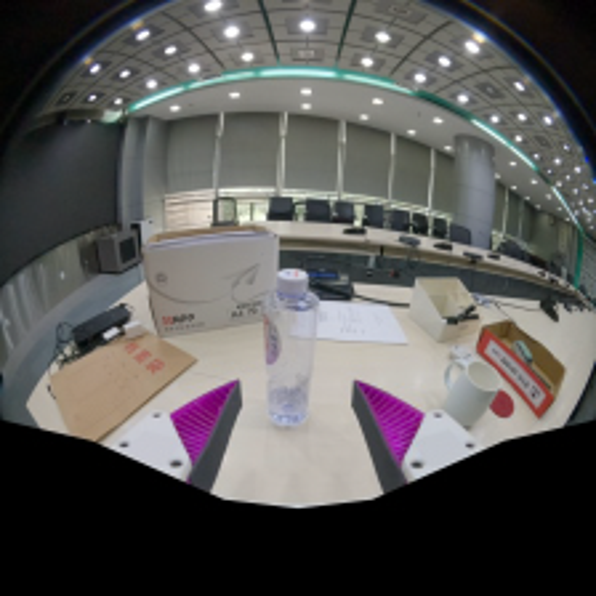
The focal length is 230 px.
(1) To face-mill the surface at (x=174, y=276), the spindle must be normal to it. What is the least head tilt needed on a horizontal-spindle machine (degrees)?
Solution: about 0°
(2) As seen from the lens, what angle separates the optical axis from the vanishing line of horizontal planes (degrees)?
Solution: about 26°
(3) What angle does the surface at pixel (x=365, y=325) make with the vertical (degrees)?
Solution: about 89°
